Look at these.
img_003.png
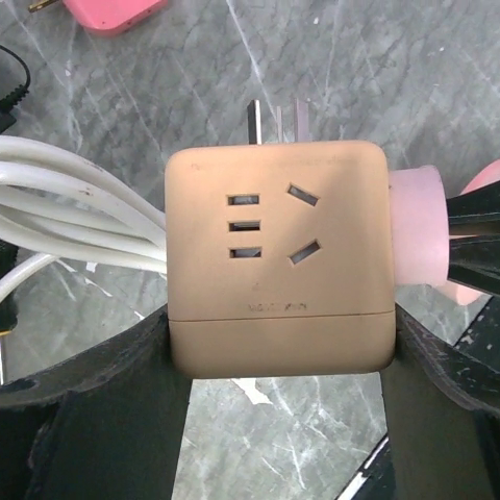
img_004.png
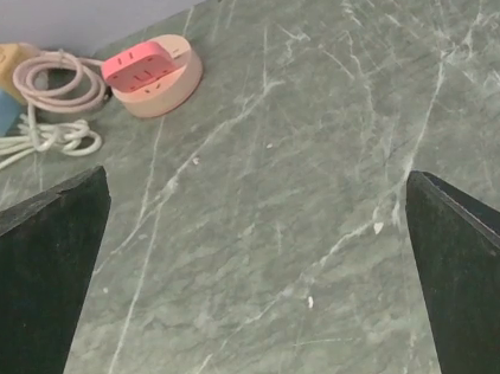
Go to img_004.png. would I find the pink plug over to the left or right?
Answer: left
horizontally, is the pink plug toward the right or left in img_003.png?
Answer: left
